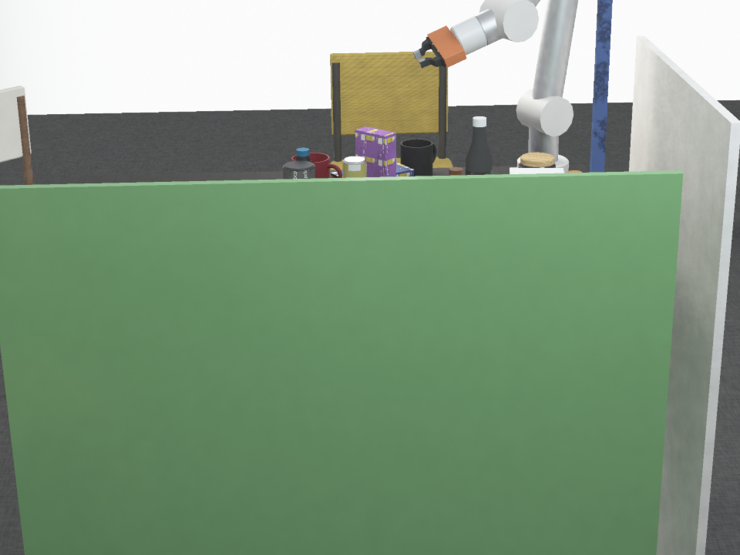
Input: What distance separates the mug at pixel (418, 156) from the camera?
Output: 3.41 m
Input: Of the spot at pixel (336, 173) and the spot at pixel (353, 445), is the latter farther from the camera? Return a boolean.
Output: false
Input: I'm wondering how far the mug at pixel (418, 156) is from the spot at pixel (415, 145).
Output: 0.08 m
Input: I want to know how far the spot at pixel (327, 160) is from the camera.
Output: 3.31 m
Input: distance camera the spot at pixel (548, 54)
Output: 3.36 m
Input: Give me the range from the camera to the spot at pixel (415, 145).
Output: 3.48 m
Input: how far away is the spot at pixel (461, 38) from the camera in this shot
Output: 3.18 m
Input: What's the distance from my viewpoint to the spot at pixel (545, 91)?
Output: 3.38 m
